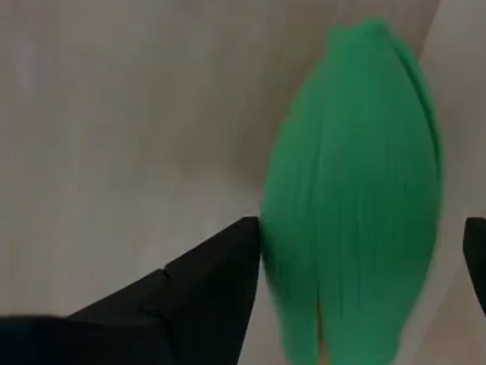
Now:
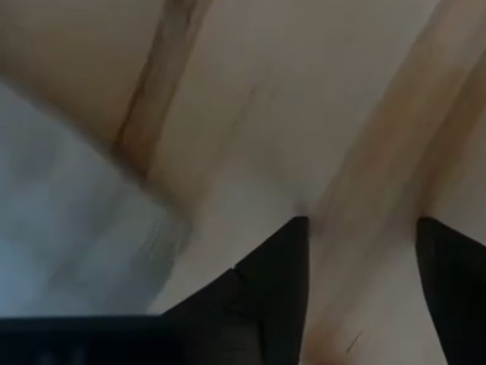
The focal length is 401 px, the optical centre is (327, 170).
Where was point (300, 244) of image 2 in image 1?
on the gripper
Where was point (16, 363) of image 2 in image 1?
on the gripper
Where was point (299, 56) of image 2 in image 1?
out of view
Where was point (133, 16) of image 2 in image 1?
out of view
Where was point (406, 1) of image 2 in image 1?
out of view
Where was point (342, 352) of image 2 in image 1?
out of view
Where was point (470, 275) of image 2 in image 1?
on the gripper
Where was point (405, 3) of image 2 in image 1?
out of view
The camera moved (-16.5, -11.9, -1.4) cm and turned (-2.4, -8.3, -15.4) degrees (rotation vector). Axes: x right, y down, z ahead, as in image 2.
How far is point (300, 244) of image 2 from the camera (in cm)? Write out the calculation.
Match in image 1: it moves with the camera, so can't triangulate
Depth ≈ 8.8 cm
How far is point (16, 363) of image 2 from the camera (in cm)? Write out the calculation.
Match in image 1: it moves with the camera, so can't triangulate
Depth ≈ 3.5 cm
